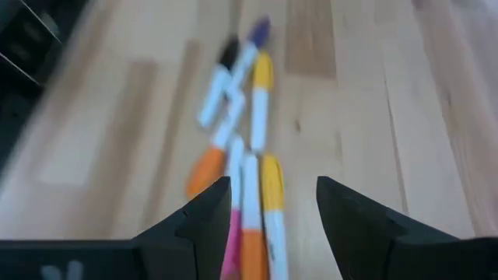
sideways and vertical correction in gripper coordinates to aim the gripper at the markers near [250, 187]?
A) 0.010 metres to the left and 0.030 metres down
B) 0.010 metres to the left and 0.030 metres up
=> A)
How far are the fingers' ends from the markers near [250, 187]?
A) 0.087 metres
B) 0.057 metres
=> B)
